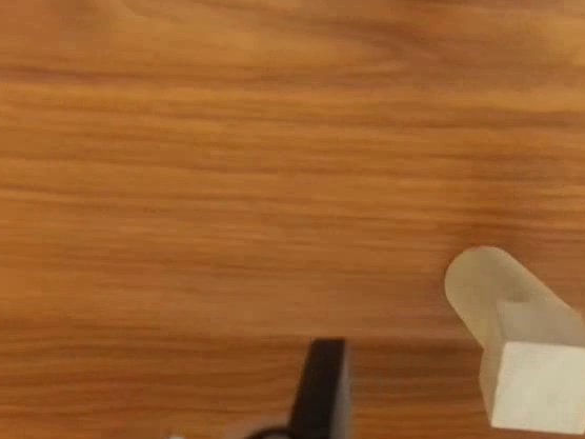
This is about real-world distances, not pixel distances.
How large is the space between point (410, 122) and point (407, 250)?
5.0 centimetres

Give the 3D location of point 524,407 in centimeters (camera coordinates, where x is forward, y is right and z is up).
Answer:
(20.8, 6.5, -5.3)

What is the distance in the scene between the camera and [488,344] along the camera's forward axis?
0.231 m

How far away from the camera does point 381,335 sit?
31.4 centimetres

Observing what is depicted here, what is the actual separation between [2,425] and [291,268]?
0.143 m

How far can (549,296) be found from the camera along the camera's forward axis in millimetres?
242

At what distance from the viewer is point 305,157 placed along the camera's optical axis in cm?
29.9

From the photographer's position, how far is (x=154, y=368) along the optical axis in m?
0.331

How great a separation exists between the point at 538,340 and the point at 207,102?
0.155 m

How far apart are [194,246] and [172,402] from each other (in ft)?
0.231

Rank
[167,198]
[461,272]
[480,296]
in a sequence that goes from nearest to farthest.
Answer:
[480,296] < [461,272] < [167,198]

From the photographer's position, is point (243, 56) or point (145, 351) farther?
point (145, 351)

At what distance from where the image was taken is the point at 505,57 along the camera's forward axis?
27.9 centimetres

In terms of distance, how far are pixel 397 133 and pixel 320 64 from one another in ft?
0.122

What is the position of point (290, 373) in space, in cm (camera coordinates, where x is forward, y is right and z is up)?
(32.4, 0.0, -6.4)

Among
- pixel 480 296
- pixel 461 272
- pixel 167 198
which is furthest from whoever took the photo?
pixel 167 198

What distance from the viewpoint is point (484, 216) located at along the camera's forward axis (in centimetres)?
29.6

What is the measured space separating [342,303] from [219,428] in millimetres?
79

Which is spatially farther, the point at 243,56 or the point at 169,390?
the point at 169,390

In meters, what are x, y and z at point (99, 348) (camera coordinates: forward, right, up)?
(0.332, -0.077, -0.054)

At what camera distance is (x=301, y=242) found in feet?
1.012

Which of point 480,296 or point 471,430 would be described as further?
point 471,430

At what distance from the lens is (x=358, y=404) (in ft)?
1.063
